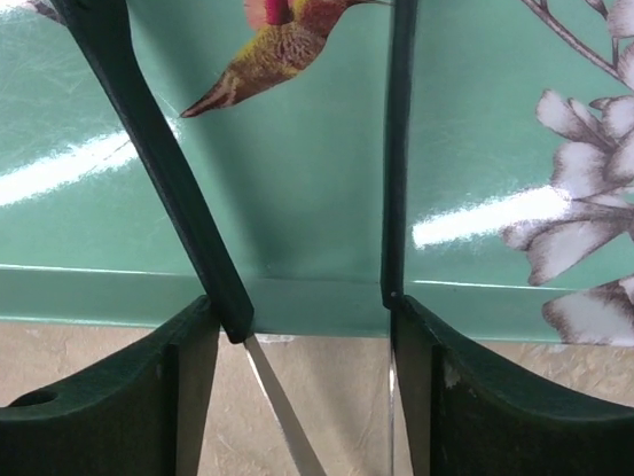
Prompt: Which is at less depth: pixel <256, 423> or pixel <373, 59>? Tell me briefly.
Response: Looks like pixel <373, 59>.

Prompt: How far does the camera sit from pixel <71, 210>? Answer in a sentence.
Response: I'd estimate 16 centimeters.

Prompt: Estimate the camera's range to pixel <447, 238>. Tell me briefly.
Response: Maybe 16 centimeters.

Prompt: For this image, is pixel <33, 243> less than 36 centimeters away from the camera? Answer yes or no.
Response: Yes

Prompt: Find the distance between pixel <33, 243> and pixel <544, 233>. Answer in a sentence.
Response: It comes to 17 centimeters.

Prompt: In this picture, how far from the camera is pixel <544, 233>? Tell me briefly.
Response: About 16 centimeters from the camera.

